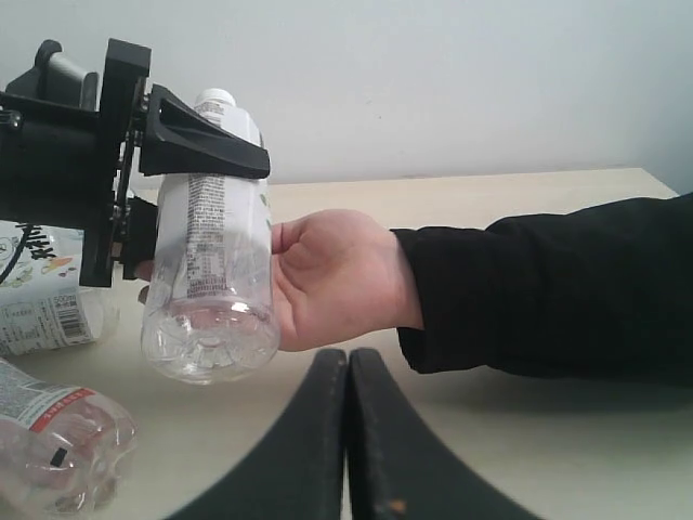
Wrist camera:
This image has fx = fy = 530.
Find out if pixel [584, 127] is farther than 420 millimeters from the camera
(Y/N) Answer: Y
Camera distance of pixel [47, 428]? Answer: approx. 283 millimeters
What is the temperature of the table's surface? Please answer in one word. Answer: Unknown
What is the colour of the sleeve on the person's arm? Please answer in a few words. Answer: The sleeve is black.
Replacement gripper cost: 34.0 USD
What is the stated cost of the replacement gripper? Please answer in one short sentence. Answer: The stated cost of the replacement gripper is 34.0 USD.
Taking depth into account, what's the distance between the black sleeve located at [541, 287] and pixel [584, 127]? Answer: approx. 490 millimeters
Estimate how far from the lens the black sleeve located at [541, 287] is. Answer: approx. 292 millimeters
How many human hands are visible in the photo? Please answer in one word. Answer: One
